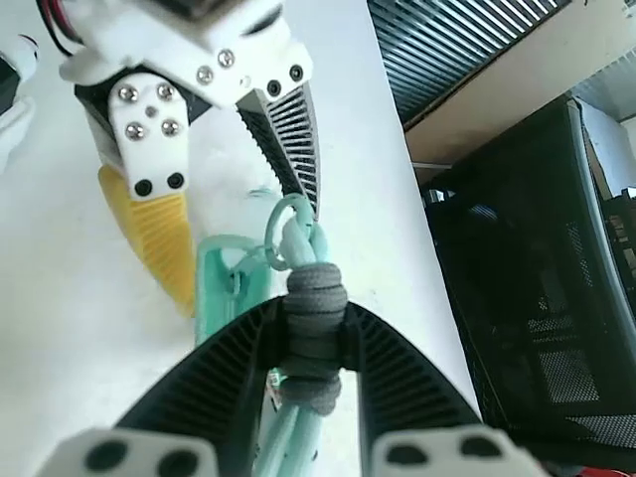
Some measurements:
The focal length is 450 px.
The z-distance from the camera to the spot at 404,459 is 2.8 in.
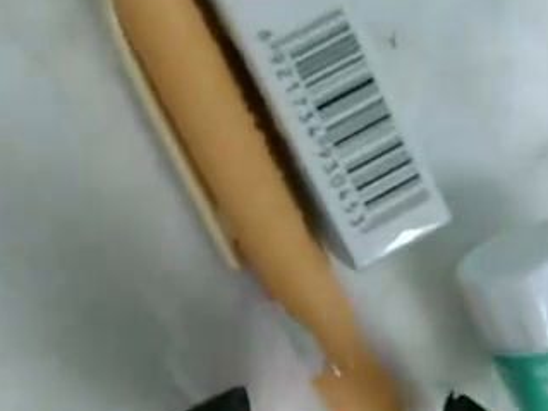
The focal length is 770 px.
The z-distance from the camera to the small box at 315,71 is 4.8 in.
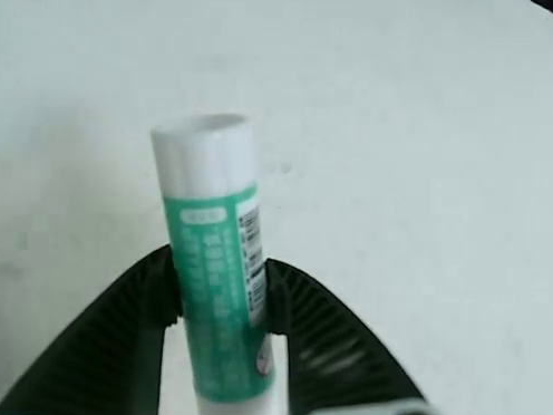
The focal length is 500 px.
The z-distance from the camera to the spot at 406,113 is 11.6 in.
